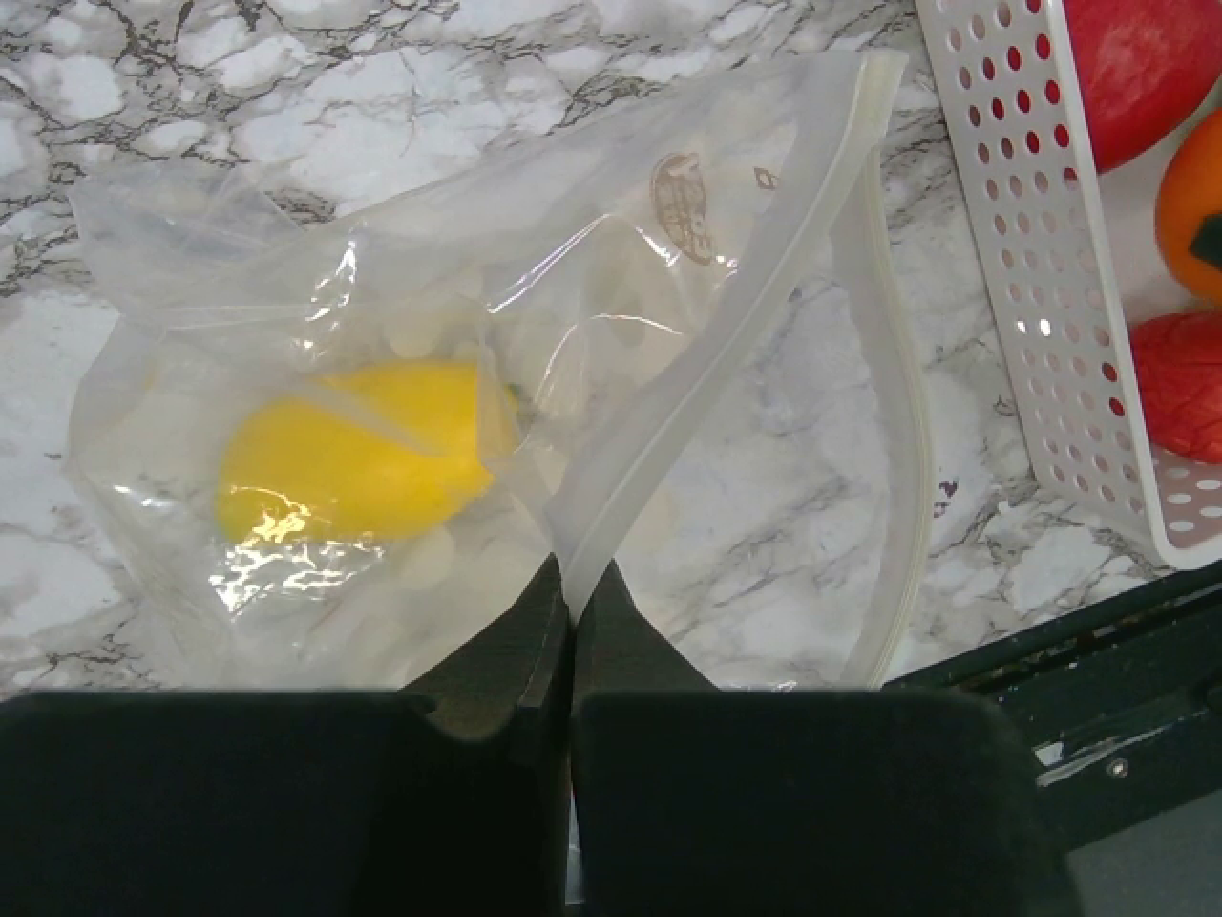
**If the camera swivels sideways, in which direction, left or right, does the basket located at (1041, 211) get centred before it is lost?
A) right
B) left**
A) right

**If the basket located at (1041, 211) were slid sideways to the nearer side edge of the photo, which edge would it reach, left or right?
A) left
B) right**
B) right

